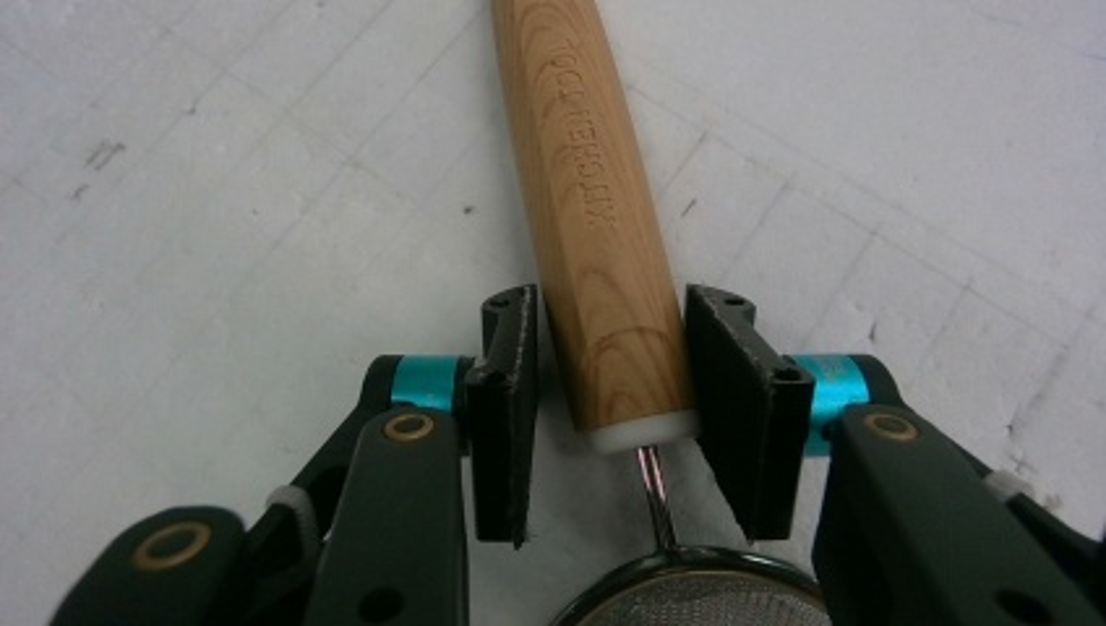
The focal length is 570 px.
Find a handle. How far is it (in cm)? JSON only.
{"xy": [611, 306], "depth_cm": 8.9}
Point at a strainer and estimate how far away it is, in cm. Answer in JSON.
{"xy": [684, 585], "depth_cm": 8.4}
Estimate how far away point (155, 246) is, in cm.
11.7
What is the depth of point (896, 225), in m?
0.11
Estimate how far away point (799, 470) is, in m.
0.07
